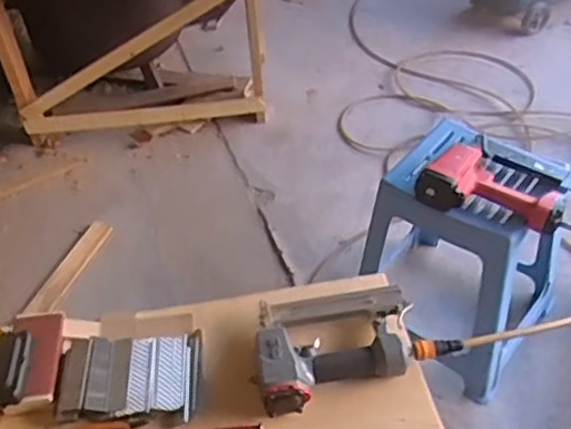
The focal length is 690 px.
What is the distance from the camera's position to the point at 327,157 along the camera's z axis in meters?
1.979

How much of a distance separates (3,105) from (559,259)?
168.6cm

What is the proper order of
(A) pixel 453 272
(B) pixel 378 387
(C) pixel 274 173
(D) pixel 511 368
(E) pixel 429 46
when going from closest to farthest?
(B) pixel 378 387 < (D) pixel 511 368 < (A) pixel 453 272 < (C) pixel 274 173 < (E) pixel 429 46

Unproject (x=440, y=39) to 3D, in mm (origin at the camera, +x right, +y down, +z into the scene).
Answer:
(502, -568, 2260)

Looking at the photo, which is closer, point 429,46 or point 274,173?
point 274,173

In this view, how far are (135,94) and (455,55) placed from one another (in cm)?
102.9

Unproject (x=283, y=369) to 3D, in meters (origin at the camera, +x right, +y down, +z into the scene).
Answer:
(-0.003, 0.194, 0.874)

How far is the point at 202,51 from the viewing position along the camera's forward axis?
2.264m

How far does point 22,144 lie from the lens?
2.104m

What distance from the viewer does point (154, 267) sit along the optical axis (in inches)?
74.21

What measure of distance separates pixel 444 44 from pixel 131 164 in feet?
3.515

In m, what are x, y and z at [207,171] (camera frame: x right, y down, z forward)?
(-0.221, -0.123, 1.956)

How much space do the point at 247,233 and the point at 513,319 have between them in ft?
2.202

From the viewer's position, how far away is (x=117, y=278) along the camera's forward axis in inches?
73.15

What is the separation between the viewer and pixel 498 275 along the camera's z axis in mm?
1319

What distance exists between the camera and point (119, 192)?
1.871 metres

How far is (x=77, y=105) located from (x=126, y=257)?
53.6 centimetres

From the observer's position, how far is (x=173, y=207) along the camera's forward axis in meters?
1.824

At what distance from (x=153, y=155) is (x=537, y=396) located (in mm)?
1220

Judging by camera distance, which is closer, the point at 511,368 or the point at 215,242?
the point at 511,368

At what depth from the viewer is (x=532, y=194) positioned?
4.417 feet

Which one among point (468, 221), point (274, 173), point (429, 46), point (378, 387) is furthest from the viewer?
point (429, 46)

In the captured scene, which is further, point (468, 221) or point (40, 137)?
point (40, 137)
